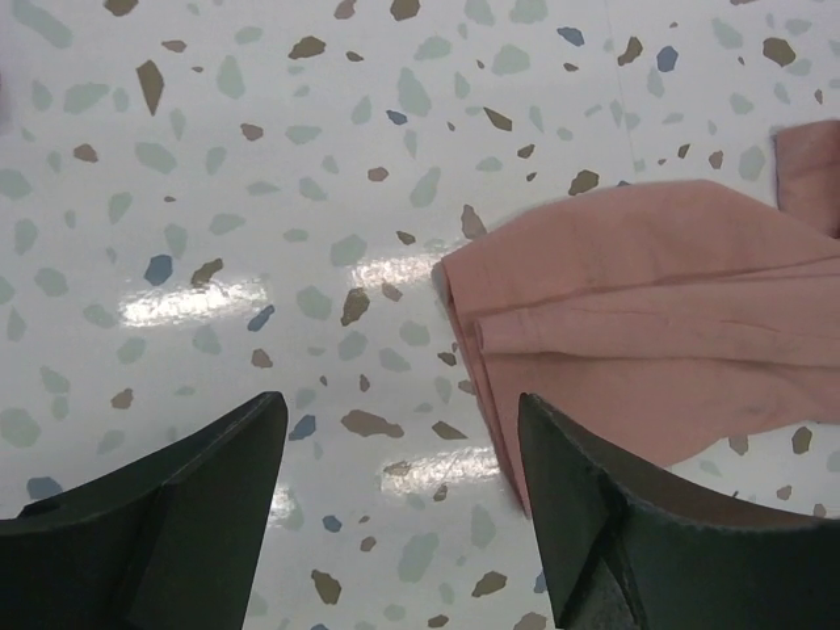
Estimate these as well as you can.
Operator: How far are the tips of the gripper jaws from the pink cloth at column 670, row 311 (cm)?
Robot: 16.3 cm
